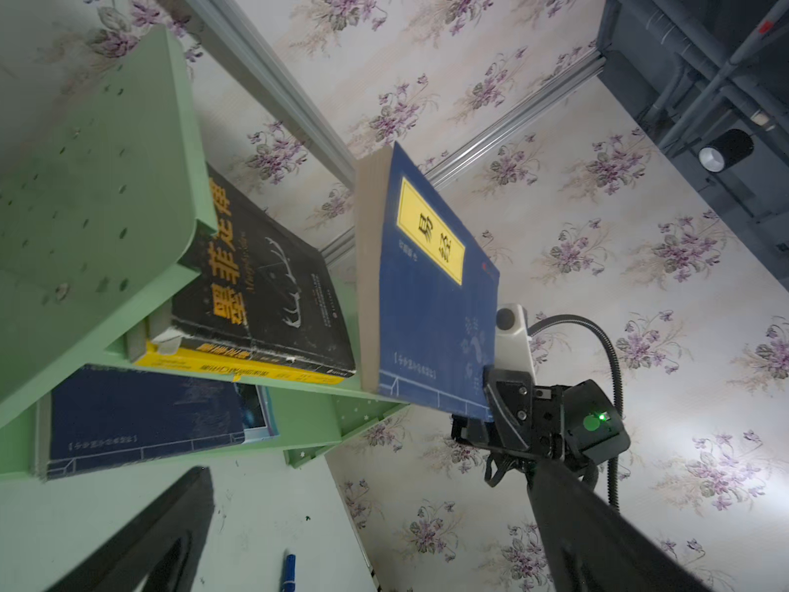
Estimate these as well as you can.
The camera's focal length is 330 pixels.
(1) Quick one: is the navy book seen at (x=427, y=274) leftward of the tool tip?
Solution: No.
(2) How far is the navy book seen at (x=427, y=274) from me, looking through this camera, in centimeters?
Solution: 20.8cm.
(3) What vertical correction in the tool frame aligns the tool tip with the navy book seen at (x=427, y=274), in centimeters?
Solution: Up by 0.4cm.
